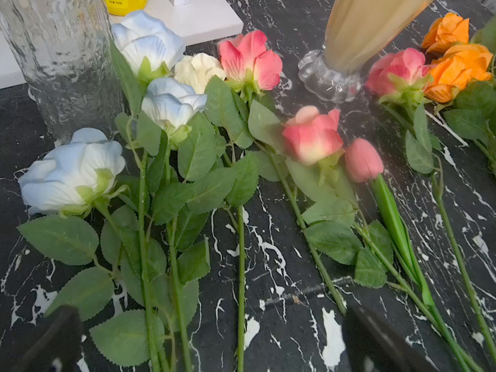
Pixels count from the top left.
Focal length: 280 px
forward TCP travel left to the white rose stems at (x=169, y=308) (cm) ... 9.3
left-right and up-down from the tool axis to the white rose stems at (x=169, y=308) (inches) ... left by 1.5 and down by 4.6
